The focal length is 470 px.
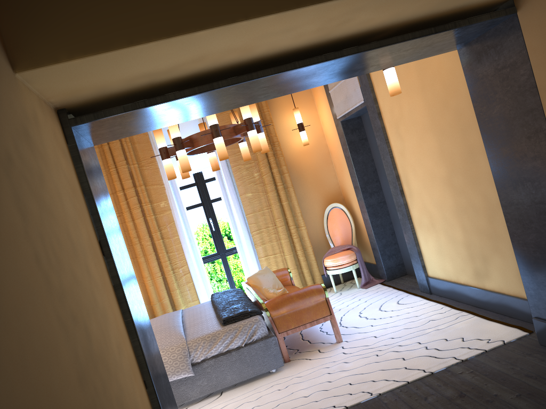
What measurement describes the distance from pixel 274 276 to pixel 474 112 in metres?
2.98

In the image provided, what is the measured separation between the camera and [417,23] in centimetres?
256

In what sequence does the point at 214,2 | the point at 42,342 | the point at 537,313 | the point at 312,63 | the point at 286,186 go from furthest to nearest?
1. the point at 286,186
2. the point at 537,313
3. the point at 312,63
4. the point at 214,2
5. the point at 42,342

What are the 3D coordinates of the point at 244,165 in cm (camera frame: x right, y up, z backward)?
(-39, 66, -645)

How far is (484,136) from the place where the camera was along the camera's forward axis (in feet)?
10.5

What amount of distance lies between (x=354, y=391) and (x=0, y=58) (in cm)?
297

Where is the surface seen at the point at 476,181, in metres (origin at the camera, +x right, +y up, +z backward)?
(1.63, 0.27, -3.80)

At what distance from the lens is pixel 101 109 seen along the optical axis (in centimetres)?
238

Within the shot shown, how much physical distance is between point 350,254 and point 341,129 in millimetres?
1626

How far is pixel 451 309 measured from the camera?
14.6 feet

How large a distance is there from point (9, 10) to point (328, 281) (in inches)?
225

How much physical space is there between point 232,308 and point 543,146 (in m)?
2.94

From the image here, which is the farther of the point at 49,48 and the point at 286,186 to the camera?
the point at 286,186

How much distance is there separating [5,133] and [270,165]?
5.27m

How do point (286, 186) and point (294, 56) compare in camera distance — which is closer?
point (294, 56)

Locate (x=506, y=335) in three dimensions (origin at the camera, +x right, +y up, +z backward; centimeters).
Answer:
(175, -91, -355)

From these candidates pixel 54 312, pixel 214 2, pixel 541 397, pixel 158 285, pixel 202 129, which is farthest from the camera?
pixel 158 285

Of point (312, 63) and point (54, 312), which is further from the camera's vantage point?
point (312, 63)

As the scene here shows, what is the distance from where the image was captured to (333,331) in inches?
176

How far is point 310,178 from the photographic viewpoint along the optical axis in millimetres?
6795

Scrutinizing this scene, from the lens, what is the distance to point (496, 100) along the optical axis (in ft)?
9.80

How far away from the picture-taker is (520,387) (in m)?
2.83

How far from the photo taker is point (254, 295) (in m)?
4.69
